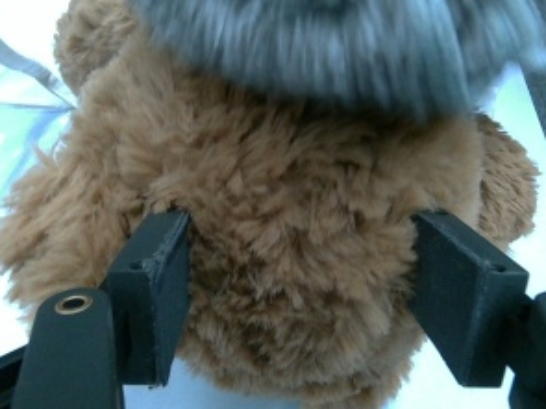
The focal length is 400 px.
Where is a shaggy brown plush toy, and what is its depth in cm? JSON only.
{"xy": [300, 178], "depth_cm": 8.0}
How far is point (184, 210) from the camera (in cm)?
8.4
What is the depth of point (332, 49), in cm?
7.1
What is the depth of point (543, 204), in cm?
19.8
